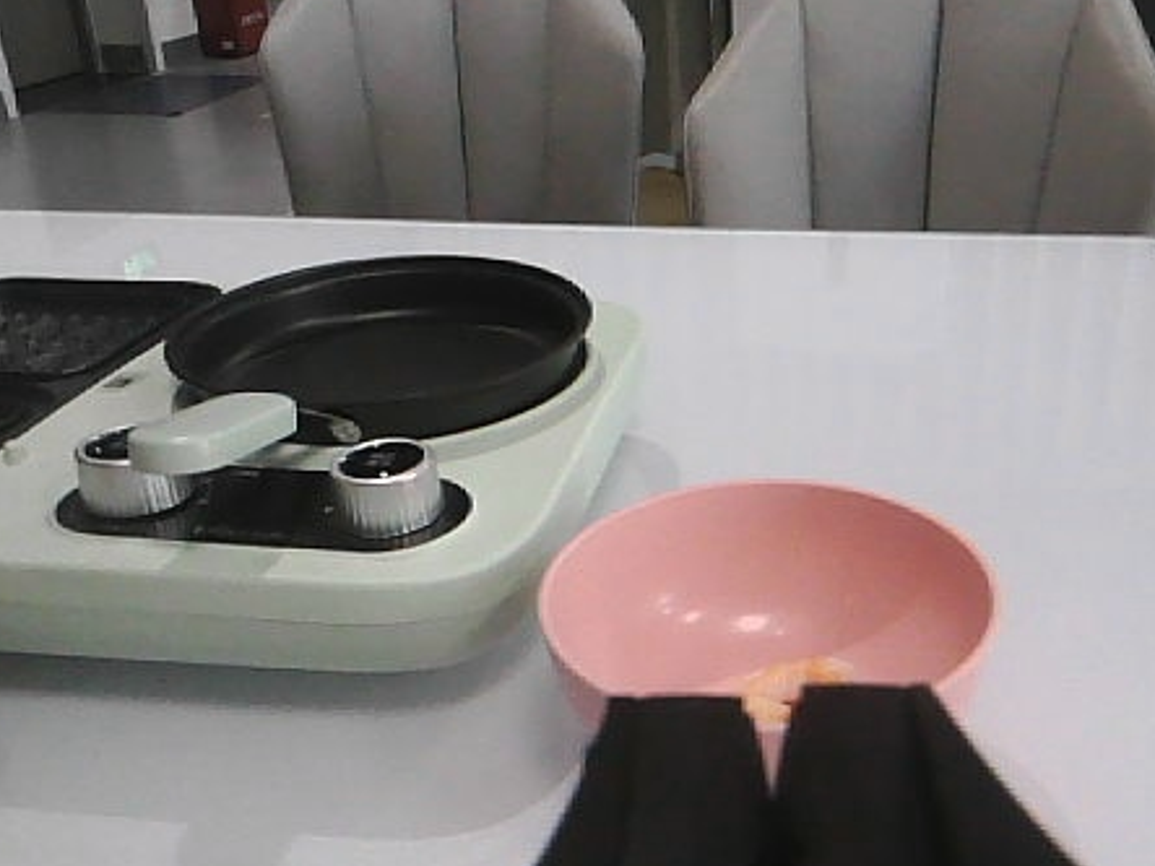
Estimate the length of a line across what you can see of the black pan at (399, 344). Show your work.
True size ≈ 15.7 cm
Edges: (167, 359), (583, 337)
Size in the image = √((583 − 167)² + (359 − 337)²) = 417 px
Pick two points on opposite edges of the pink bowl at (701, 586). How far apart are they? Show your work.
True size ≈ 13.0 cm
Edges: (539, 606), (994, 590)
Size in the image = √((994 − 539)² + (606 − 590)²) = 455 px
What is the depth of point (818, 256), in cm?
85.2
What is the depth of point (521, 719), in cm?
41.1
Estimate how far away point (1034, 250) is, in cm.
85.4
